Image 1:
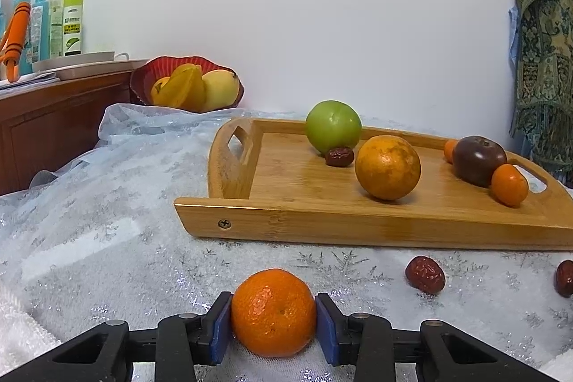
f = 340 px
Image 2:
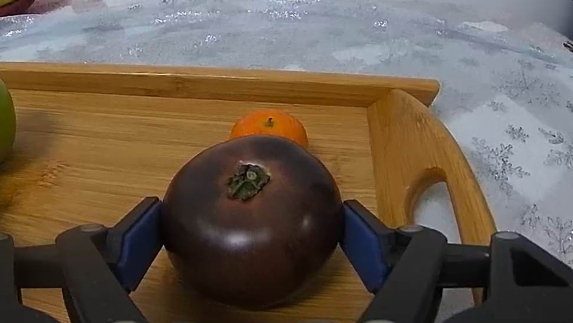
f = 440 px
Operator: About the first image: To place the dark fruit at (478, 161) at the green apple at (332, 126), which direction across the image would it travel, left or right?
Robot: left
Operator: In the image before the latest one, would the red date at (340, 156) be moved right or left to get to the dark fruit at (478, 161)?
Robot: right
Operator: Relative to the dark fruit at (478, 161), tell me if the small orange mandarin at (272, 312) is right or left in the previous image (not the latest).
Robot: left
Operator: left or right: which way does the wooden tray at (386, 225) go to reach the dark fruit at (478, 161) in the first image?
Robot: right
